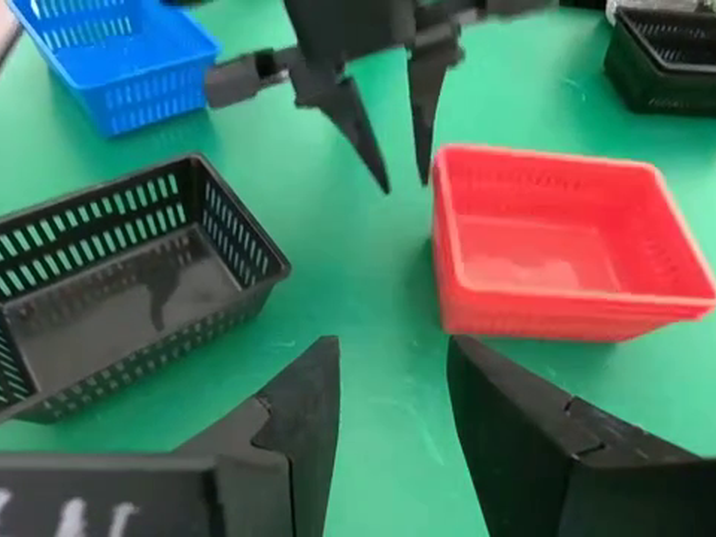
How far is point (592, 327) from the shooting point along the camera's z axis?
0.295 meters

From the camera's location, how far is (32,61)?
0.409 meters

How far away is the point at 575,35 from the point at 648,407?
450mm

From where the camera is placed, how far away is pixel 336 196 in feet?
1.204

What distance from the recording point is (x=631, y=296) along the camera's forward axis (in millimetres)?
258

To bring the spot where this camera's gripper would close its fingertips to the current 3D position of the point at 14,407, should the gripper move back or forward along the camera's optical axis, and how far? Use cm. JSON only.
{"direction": "forward", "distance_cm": 8.9}

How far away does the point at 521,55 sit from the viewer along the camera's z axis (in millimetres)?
523

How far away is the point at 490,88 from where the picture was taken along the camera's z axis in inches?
18.81

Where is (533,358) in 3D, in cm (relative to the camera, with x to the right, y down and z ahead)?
(11.1, 5.7, 30.9)

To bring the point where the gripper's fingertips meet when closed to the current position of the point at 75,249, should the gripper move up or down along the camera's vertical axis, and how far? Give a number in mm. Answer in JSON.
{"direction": "up", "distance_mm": 30}

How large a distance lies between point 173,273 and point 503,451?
27.0cm

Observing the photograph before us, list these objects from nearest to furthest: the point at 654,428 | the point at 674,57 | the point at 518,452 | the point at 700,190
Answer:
1. the point at 518,452
2. the point at 654,428
3. the point at 700,190
4. the point at 674,57

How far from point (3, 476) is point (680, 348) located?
1.266 ft

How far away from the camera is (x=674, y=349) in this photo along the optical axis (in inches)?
12.94

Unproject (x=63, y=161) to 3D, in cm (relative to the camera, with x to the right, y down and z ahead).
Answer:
(-21.7, -7.8, 34.9)

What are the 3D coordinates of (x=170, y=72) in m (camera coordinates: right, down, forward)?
(-0.136, -0.143, 0.348)

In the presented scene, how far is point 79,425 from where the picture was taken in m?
0.247

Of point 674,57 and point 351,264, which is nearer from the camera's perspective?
point 351,264

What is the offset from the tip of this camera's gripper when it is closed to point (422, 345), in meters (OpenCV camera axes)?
(0.032, 0.029, 0.195)

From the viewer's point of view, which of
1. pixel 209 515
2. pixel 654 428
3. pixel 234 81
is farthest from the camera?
pixel 654 428

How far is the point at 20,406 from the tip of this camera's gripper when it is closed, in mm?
181

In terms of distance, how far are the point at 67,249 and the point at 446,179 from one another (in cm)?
23.0

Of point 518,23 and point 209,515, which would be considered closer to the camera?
point 209,515

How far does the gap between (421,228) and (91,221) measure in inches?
8.61

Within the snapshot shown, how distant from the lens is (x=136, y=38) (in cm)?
44.3

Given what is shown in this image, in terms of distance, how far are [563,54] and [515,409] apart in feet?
1.862

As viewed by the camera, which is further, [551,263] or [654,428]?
[551,263]
